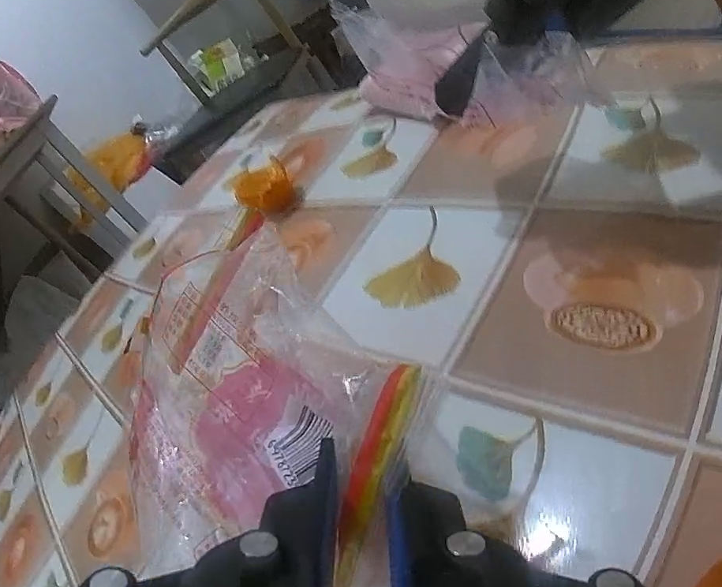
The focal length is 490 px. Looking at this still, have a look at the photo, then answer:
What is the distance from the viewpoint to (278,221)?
1.206 ft

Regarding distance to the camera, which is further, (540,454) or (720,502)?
(540,454)

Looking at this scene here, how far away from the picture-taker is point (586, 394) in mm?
150

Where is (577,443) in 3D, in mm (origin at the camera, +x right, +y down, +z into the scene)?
(70, 47, 141)

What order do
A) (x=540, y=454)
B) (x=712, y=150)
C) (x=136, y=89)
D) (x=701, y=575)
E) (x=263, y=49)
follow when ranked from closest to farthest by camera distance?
(x=701, y=575) → (x=540, y=454) → (x=712, y=150) → (x=263, y=49) → (x=136, y=89)

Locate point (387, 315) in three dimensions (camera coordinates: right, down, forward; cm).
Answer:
(1.2, 1.0, 23.0)

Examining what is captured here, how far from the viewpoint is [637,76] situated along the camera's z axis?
0.817 feet

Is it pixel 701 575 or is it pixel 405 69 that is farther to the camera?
pixel 405 69

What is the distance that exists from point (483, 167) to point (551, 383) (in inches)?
5.90

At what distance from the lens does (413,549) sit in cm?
7.5

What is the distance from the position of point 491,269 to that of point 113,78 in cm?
235.7

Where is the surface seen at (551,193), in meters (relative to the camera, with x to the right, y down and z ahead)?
(0.093, -0.051, 0.225)

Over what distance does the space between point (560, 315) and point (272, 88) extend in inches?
41.97

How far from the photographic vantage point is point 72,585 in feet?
0.705

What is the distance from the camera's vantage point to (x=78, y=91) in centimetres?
185.3

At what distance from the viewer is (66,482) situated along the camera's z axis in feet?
0.969

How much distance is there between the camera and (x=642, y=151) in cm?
20.8

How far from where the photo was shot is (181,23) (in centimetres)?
126.2

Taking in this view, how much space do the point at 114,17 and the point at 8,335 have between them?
61.77 inches

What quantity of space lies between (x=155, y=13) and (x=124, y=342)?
2.191 meters

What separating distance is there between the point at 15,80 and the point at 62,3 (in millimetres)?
1312

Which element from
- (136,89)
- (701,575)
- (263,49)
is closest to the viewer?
(701,575)

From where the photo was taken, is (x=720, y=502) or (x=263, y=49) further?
(x=263, y=49)
